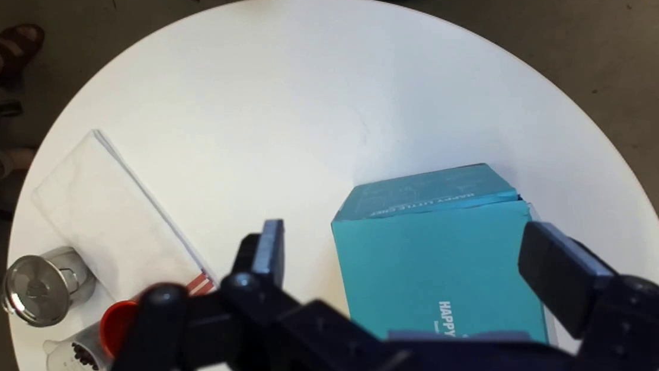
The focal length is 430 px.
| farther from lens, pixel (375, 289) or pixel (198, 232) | pixel (198, 232) |
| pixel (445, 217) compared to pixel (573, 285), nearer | pixel (573, 285) |
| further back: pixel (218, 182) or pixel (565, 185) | pixel (218, 182) |
